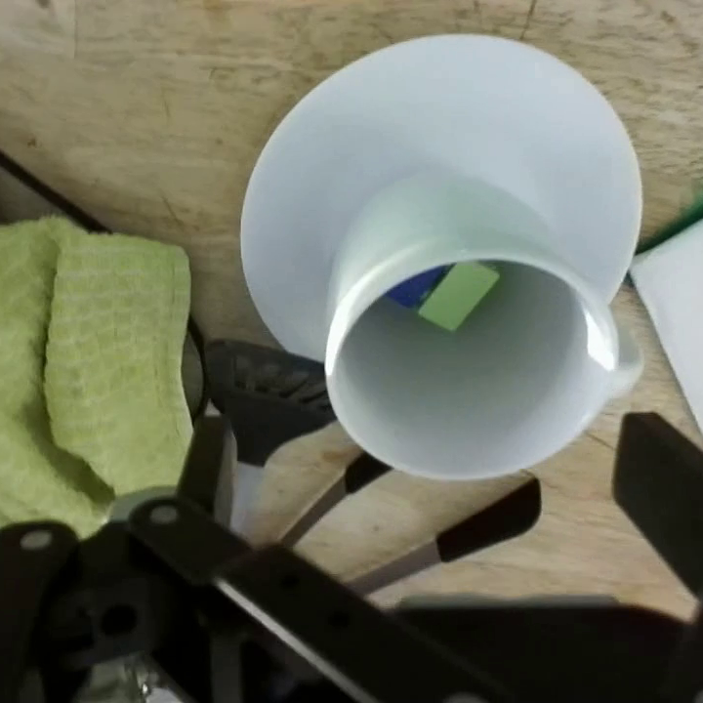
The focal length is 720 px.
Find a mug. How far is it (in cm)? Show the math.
Position in the image: (465, 401)
Edges: (360, 212), (545, 458)
Apparent size = sqrt((545 - 360)^2 + (458 - 212)^2) = 308 px
True size ≈ 12.3 cm
Distance = focal length * true size / apparent size = 720 * 12.3 / 308 = 28.8 cm
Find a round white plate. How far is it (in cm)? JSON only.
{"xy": [465, 103], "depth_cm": 27.9}
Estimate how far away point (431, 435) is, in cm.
26.5
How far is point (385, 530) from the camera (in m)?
0.434
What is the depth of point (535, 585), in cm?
46.0
